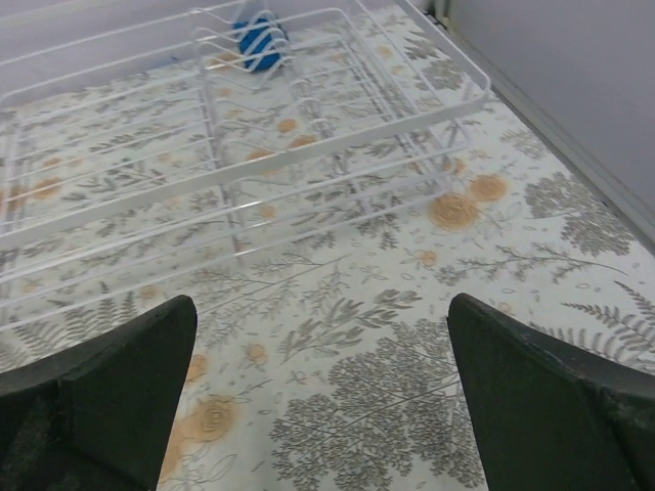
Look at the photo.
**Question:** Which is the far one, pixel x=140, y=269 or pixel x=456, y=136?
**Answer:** Pixel x=456, y=136.

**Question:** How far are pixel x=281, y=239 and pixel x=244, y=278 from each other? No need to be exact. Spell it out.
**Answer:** Forty-six millimetres.

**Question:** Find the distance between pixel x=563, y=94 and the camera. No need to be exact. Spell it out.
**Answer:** Four hundred forty millimetres.

